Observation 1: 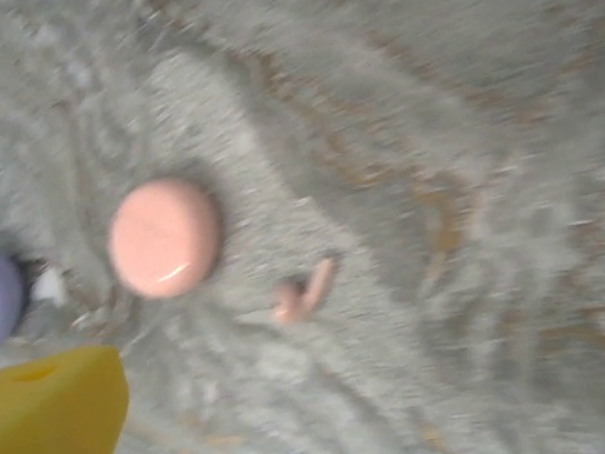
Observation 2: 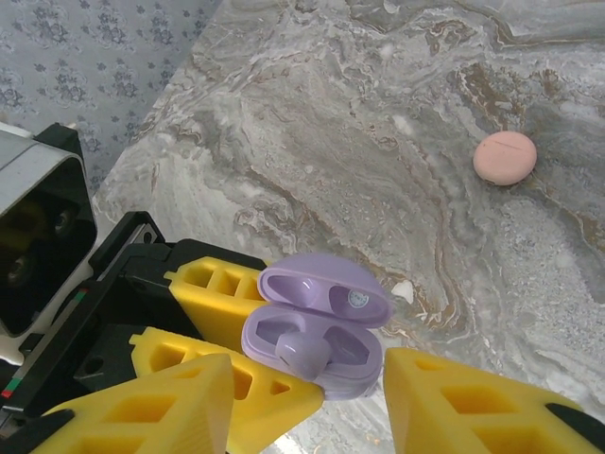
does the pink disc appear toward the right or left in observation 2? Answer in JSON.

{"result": "right"}

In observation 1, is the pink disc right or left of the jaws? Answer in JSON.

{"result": "left"}

